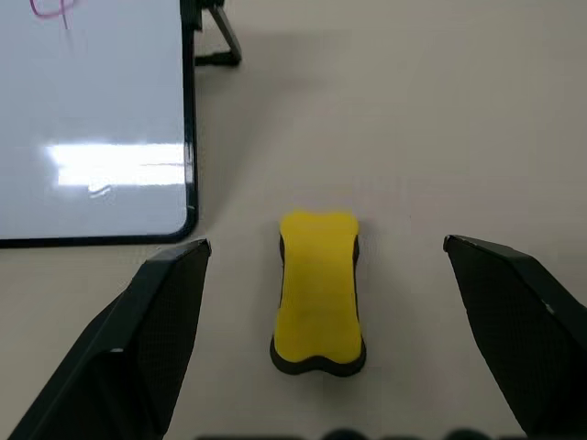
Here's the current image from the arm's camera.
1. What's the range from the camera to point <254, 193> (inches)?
That's 8 in.
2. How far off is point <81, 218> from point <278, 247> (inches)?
My estimate is 4 in.
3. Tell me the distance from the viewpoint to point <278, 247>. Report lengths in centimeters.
It's roughly 18 cm from the lens.
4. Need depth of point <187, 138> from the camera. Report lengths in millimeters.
186 mm or so.
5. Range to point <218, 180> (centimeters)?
21 cm, roughly.
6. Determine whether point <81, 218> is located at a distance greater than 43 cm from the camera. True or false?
False.
